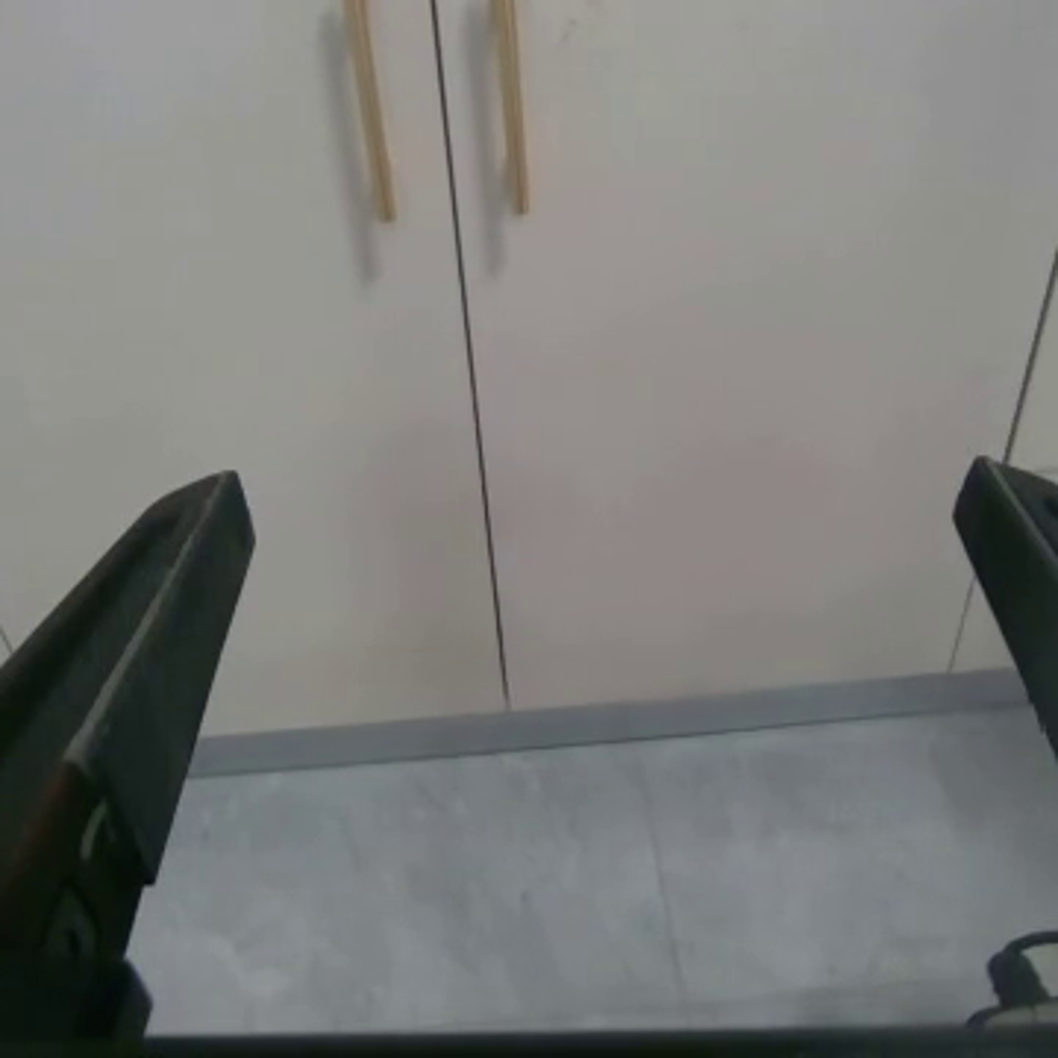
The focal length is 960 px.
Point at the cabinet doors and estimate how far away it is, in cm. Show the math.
Location: (747, 324)
Edge pixels: (477, 352), (1024, 352)
Size in the image = 1024 - 477 = 547 px
Physical size ~ 40.4 cm
Distance from the camera = focal length * physical size / size in the image = 960 * 40.4 / 547 = 70.9 cm
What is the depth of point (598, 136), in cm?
59.1
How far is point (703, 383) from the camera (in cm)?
69.9
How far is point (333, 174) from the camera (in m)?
0.588
